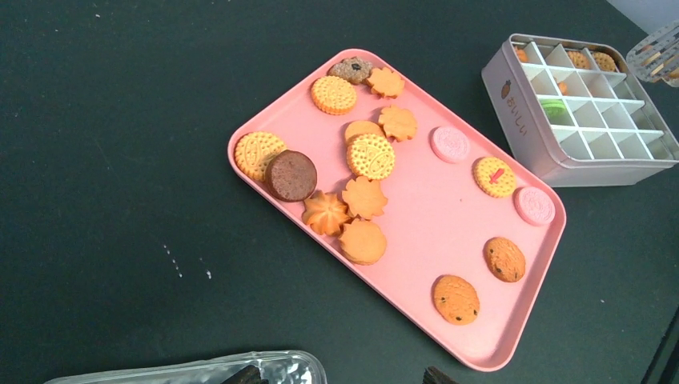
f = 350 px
Between the spot at pixel (445, 116) and the spot at pixel (408, 27), the object deeper in the scene is the spot at pixel (408, 27).
The camera is separated from the spot at pixel (366, 62) by 39.3 centimeters.
The range from the camera to the spot at pixel (239, 337) is 25.3 centimeters.
